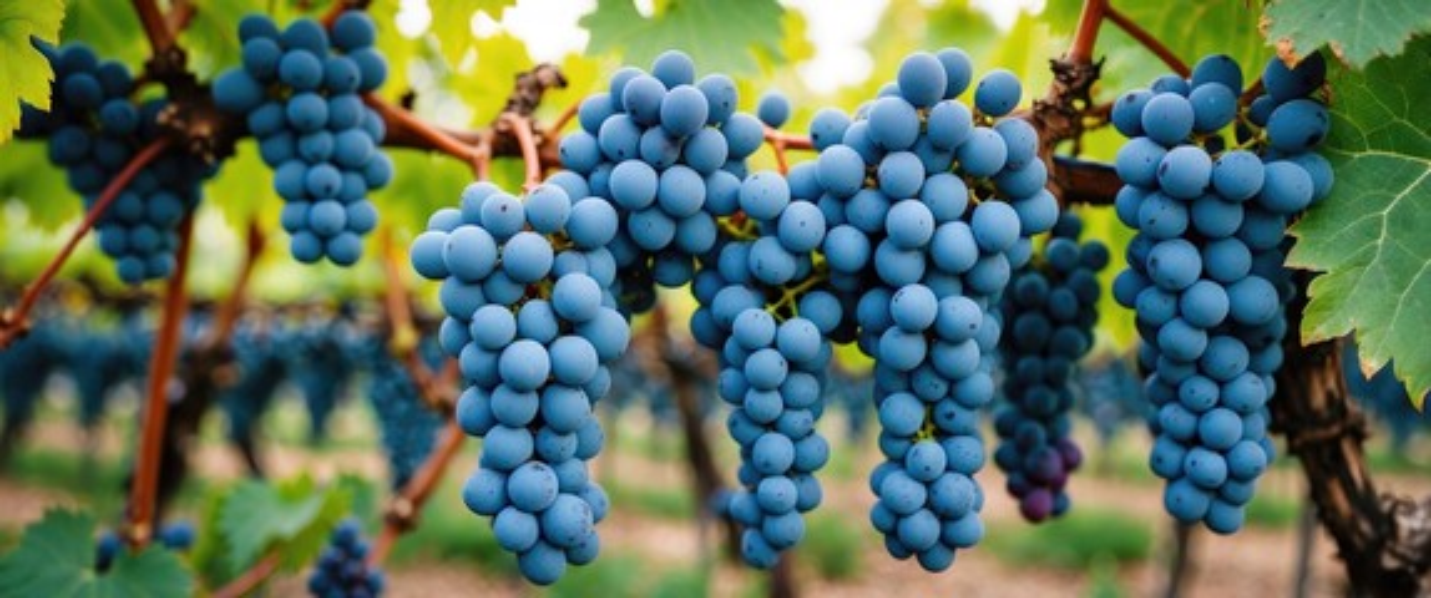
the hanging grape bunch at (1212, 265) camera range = 50.6cm
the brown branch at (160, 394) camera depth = 75.7cm
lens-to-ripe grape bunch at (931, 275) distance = 50.5cm
